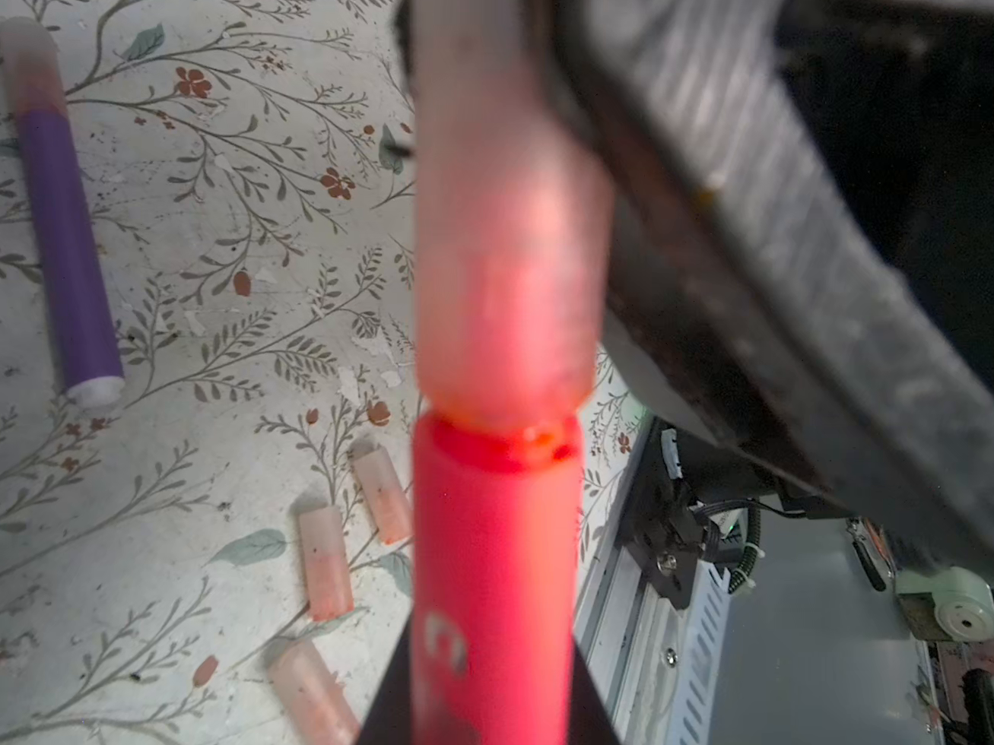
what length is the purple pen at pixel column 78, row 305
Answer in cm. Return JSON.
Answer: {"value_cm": 14.0}
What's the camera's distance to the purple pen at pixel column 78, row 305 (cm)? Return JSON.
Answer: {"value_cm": 16.5}
